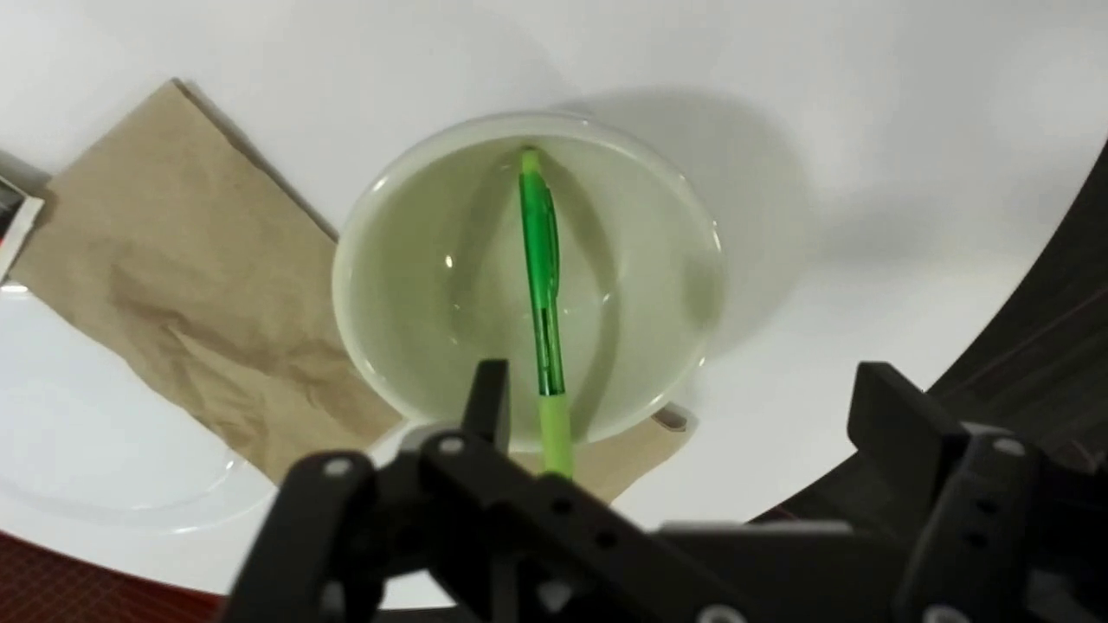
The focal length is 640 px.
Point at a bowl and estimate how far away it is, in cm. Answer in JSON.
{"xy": [428, 279], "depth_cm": 25.4}
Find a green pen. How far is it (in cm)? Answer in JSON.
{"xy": [537, 202], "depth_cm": 23.6}
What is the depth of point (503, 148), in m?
0.230
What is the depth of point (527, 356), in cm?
28.1
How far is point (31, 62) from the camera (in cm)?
21.9
